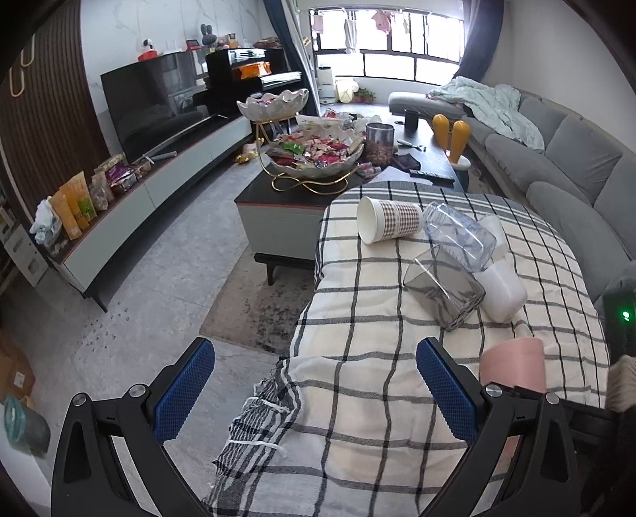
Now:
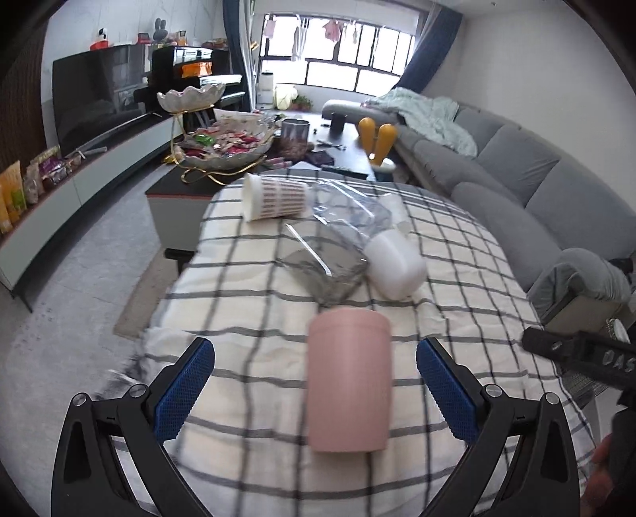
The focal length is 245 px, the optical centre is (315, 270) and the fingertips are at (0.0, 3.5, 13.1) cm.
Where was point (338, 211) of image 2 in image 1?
[446, 230]
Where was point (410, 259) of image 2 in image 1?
[513, 286]
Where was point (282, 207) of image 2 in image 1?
[401, 231]
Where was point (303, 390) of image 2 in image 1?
[432, 405]
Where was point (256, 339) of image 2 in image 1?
[394, 362]
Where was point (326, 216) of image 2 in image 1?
[436, 236]
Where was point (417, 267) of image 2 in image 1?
[520, 294]
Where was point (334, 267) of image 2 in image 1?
[457, 295]
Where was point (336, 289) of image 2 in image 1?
[460, 316]
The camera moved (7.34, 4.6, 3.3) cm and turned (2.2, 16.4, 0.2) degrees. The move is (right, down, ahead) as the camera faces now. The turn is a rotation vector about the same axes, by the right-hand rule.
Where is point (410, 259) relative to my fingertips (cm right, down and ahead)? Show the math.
Same point in image 1: (513, 286)
Lens distortion: too large to triangulate
Depth ≈ 26.8 cm
Right of the camera ≈ 10.9 cm
Down from the camera ≈ -1.3 cm
Offset = (right, down, depth) - fingertips = (10.9, -1.3, 26.8) - (0.0, 3.5, 13.1) = (10.9, -4.8, 13.7) cm
If I closed now, would that point be between the fingertips? no
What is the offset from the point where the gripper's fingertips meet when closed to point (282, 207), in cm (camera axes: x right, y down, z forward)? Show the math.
Same point in image 1: (401, 231)
Lens distortion: too large to triangulate
Depth ≈ 35.3 cm
Right of the camera ≈ -4.9 cm
Down from the camera ≈ -9.4 cm
Offset = (right, down, depth) - fingertips = (-4.9, -9.4, 35.3) - (0.0, 3.5, 13.1) = (-4.9, -12.9, 22.2) cm
If I closed now, would that point be between the fingertips? no
